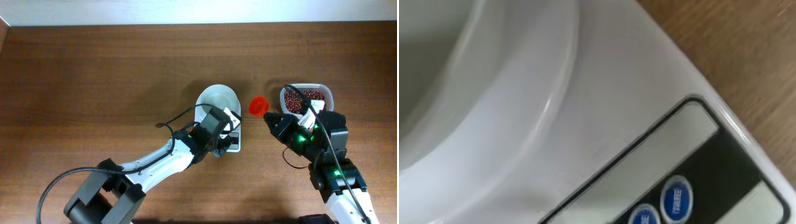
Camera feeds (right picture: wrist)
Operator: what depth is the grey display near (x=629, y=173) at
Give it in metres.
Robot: 0.124
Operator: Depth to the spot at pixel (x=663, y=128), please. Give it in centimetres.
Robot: 12.6
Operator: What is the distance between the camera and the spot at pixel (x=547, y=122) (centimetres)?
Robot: 12.3
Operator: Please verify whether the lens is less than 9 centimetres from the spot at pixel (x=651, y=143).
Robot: No
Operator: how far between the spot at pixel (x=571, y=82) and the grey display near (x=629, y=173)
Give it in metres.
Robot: 0.036
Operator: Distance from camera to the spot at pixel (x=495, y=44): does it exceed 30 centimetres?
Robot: No
